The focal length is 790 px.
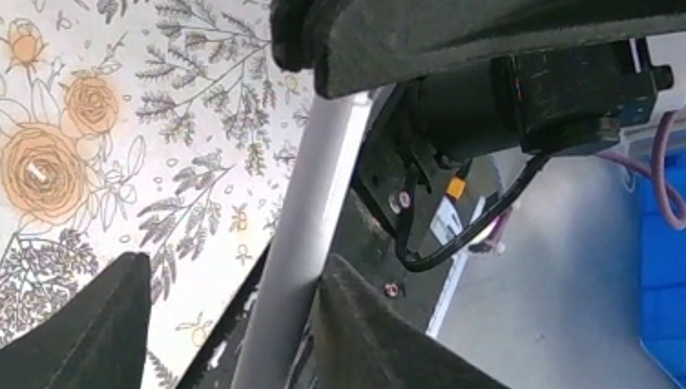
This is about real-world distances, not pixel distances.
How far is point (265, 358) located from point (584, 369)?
57.1 cm

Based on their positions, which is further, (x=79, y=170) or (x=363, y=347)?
(x=79, y=170)

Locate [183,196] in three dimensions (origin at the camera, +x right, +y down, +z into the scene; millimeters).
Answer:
(-76, 1, 366)

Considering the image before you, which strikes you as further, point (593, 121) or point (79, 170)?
point (593, 121)

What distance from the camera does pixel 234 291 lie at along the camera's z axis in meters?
0.38

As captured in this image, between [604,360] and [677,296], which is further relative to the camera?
[677,296]

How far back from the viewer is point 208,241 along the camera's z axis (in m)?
0.37

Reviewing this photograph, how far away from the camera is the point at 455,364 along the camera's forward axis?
9.5cm

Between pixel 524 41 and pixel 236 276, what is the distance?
0.28m

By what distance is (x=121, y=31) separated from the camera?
0.35 metres

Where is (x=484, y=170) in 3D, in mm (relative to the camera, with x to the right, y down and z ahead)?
(101, -18, 596)

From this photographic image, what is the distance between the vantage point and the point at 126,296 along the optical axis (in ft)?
0.37

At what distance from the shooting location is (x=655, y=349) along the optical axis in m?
0.76

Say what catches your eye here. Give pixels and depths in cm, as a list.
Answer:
- white pen (296, 269): 13.1 cm

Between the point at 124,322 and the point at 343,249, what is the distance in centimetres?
33.7

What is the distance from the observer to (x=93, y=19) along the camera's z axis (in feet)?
1.13

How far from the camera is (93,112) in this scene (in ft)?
1.10

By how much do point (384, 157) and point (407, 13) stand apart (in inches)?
14.63
